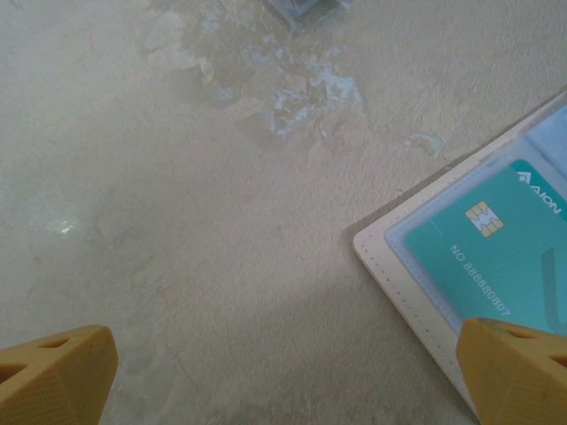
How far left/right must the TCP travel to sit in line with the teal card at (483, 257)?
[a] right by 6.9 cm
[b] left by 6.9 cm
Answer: a
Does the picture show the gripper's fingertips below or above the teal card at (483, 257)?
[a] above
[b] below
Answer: b
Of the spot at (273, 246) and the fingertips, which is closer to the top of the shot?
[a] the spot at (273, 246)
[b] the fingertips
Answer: a
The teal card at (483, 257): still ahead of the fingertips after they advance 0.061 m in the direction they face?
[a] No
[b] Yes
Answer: a
